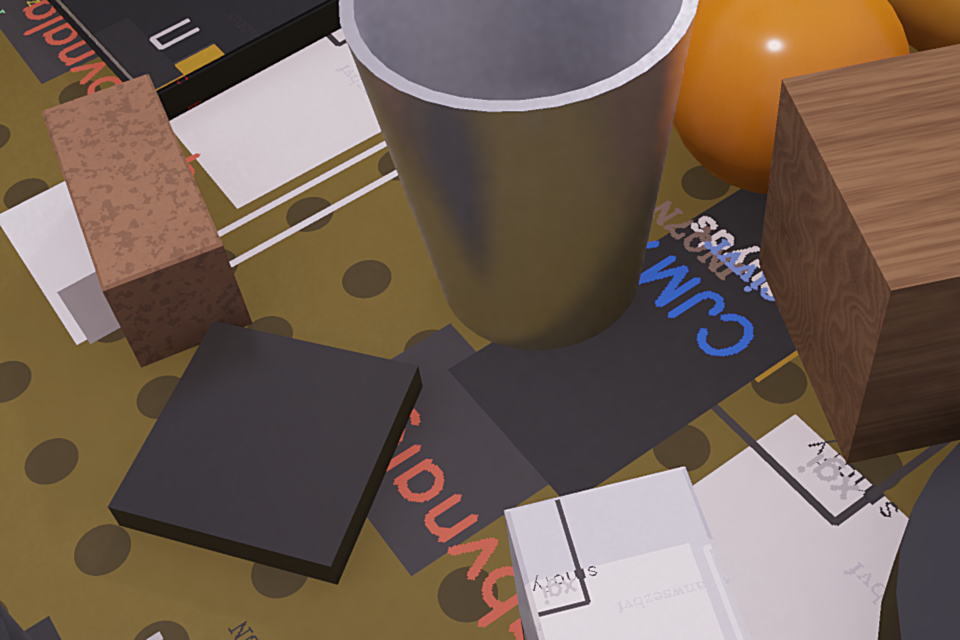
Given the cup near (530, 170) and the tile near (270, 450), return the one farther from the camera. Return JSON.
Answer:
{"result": "tile"}
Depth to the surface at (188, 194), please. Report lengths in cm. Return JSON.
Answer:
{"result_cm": 31.7}
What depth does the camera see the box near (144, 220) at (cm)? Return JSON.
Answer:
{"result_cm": 31.3}
